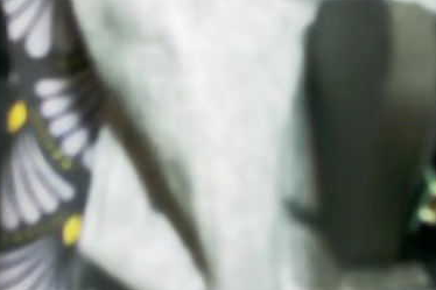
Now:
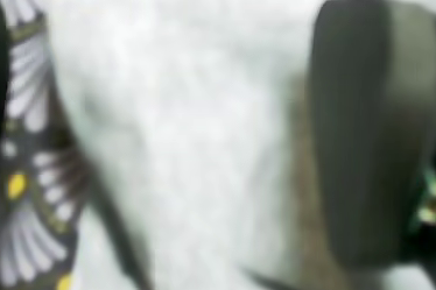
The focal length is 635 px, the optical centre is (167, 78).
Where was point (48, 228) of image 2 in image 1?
[52, 165]
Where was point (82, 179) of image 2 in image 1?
[97, 105]
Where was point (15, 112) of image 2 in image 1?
[15, 35]
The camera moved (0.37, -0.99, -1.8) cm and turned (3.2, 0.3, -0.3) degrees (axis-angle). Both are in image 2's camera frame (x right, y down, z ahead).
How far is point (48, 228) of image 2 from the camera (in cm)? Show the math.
Match in image 1: (52, 165)
Lens distortion: small
Corrected for the turn = (52, 165) rotated by (-3.2, -0.3, 0.3) degrees = (47, 201)
Parallax in y = 201 - 228 = -27 px
Pixels from centre = 201 - 78 = 123 px
Depth = (focal length * move down - pixels from centre * move ahead) / parallax = (635 * (-0.99) - 123 * (-1.8)) / (-27) = (-628.65 - (-221.4)) / (-27) = -407.25 / (-27) = 15.1 cm
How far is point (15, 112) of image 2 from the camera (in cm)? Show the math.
Match in image 1: (15, 35)
Lens distortion: small
Corrected for the turn = (15, 35) rotated by (-3.2, -0.3, 0.3) degrees = (12, 70)
Parallax in y = 70 - 112 = -42 px
Pixels from centre = 70 - 78 = -8 px
Depth = (focal length * move down - pixels from centre * move ahead) / parallax = (635 * (-0.99) - (-8) * (-1.8)) / (-42) = (-628.65 - 14.4) / (-42) = -643.05 / (-42) = 15.3 cm
